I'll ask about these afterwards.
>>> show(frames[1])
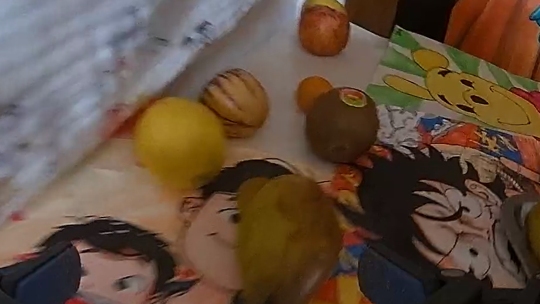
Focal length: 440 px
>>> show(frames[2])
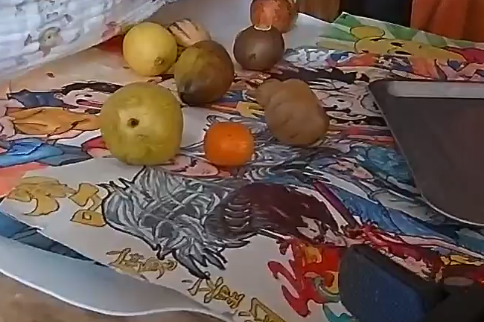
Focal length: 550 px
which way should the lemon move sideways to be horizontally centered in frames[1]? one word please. right
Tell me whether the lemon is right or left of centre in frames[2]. left
